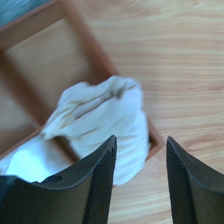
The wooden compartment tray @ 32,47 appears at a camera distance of 213mm.
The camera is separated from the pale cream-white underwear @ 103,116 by 175mm.
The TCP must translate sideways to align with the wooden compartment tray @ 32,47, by 116mm left.
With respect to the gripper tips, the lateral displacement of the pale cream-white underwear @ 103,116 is 33mm left.
